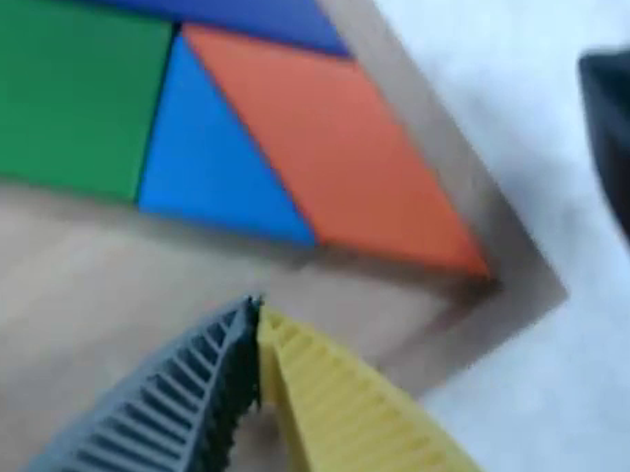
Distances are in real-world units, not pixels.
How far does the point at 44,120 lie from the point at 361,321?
7.3 centimetres

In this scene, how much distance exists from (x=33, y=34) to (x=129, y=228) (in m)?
0.04

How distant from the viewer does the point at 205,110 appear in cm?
11.6

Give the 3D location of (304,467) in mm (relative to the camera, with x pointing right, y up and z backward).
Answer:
(-2, -32, -89)

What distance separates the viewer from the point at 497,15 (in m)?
0.13

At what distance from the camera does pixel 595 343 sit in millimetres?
134

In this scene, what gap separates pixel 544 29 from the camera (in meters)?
0.13

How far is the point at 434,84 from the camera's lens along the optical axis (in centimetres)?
12.9

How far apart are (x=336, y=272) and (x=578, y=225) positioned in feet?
0.17

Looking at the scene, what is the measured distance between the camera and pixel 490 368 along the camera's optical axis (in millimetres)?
132

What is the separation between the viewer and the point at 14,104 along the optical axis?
114 millimetres

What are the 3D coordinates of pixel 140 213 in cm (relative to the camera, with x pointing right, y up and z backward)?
(-3.5, 0.5, -12.3)

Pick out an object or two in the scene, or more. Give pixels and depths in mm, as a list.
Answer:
- tray (512,281): 122 mm

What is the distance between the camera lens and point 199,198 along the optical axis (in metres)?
0.12

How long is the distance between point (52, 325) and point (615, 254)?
0.382ft
